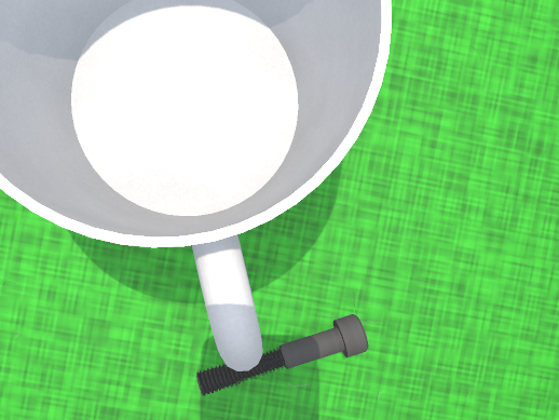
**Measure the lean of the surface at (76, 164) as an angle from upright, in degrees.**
about 10°

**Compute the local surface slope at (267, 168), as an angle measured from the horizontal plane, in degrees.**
about 0°

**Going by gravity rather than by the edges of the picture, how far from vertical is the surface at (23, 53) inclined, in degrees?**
about 6°

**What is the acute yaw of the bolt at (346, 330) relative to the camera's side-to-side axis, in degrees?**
about 17°

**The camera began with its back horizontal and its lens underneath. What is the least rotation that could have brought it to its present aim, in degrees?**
about 7°

